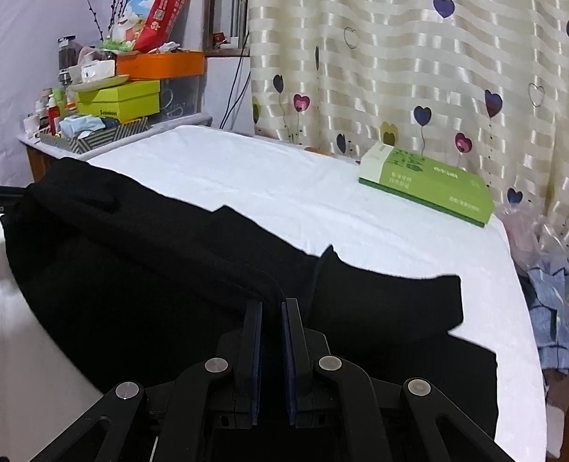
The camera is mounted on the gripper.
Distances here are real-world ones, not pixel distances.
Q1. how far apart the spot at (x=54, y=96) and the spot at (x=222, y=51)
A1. 54.5 centimetres

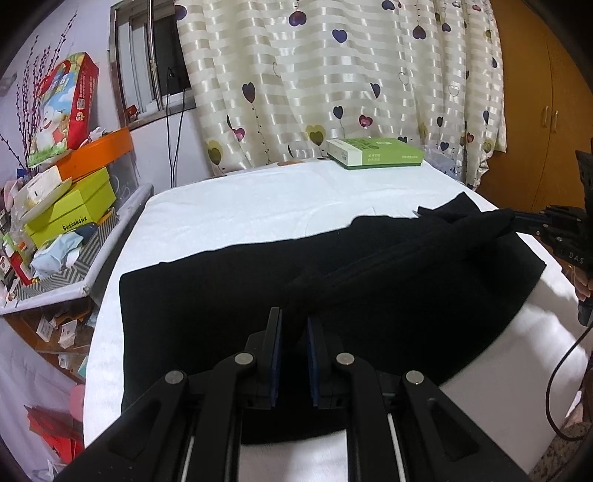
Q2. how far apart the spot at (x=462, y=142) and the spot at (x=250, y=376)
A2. 113.2 centimetres

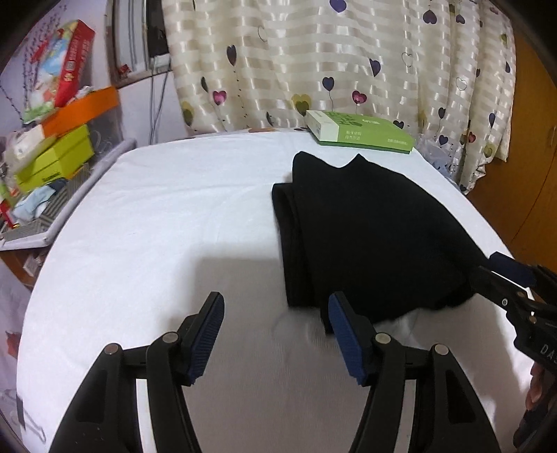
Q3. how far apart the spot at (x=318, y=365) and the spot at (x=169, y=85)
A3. 72.5 centimetres

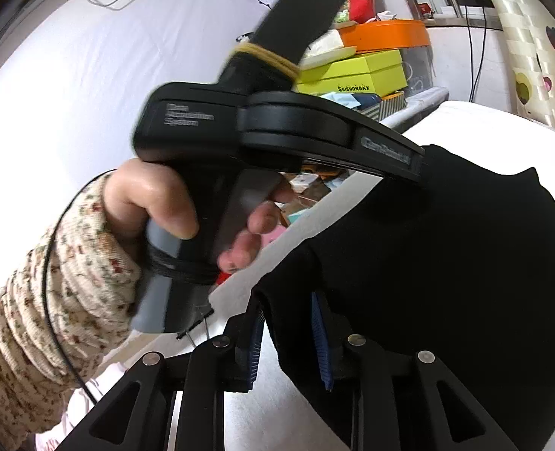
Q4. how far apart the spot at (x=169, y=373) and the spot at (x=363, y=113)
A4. 44.0 centimetres

